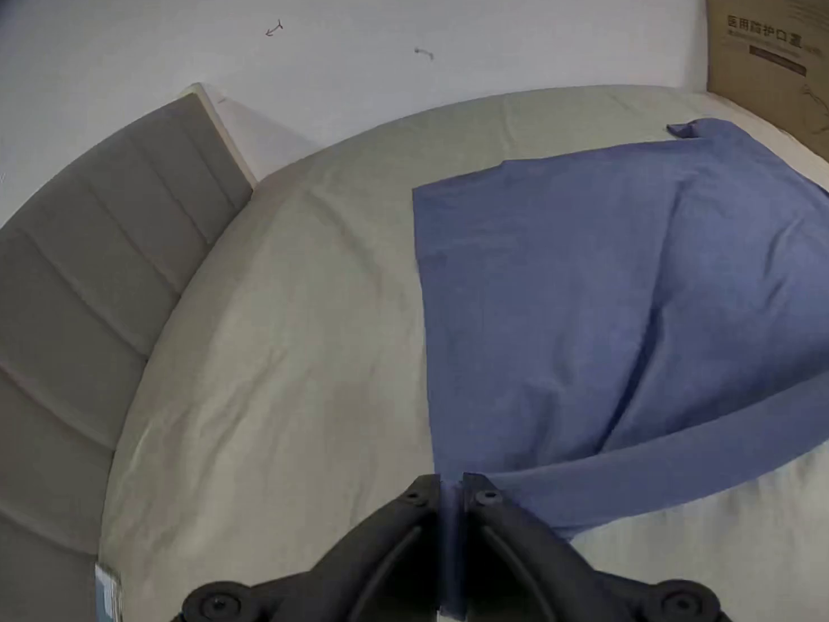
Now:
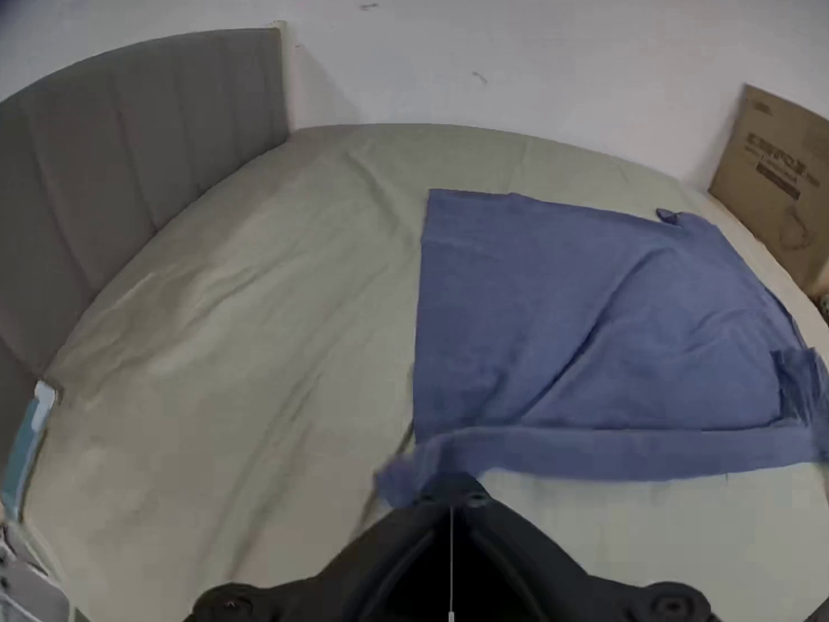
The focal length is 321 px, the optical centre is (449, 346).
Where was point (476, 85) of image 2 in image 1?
[420, 64]
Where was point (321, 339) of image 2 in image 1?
[337, 485]
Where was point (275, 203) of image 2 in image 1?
[247, 289]
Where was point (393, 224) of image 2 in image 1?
[379, 273]
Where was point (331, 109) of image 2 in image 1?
[282, 149]
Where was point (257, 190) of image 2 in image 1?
[227, 277]
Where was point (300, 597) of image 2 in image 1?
on the gripper
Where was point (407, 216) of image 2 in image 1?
[393, 254]
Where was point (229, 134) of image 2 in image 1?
[184, 224]
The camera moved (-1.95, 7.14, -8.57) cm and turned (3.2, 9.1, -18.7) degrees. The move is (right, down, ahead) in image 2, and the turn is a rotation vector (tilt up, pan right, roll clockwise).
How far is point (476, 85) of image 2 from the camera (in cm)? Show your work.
In image 1: (420, 64)
Lens distortion: too large to triangulate
Depth: about 73.7 cm
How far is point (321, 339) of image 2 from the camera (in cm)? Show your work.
In image 1: (337, 485)
Lens distortion: too large to triangulate
Depth: about 25.0 cm
